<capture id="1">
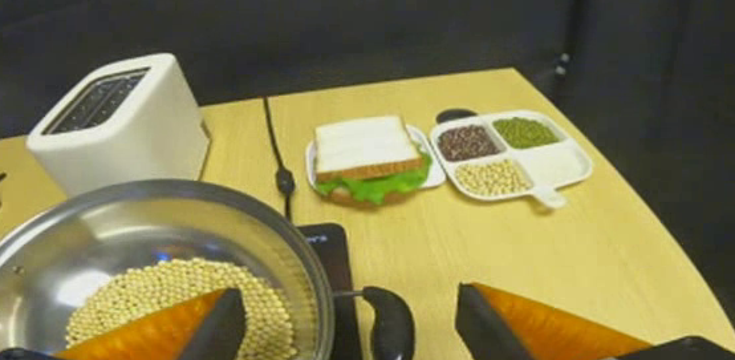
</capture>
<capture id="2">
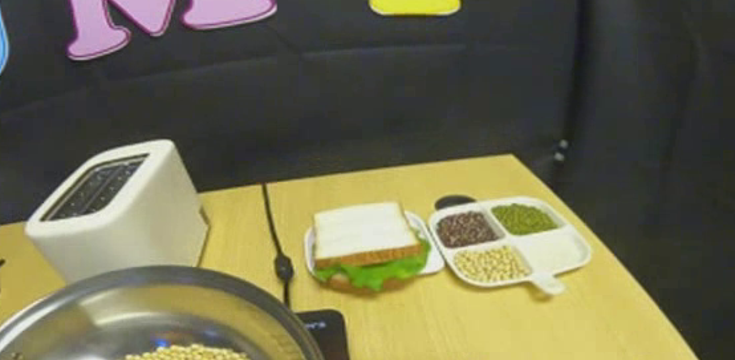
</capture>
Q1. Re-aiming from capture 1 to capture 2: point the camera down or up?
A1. up

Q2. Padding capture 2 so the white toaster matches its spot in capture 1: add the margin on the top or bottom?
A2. bottom

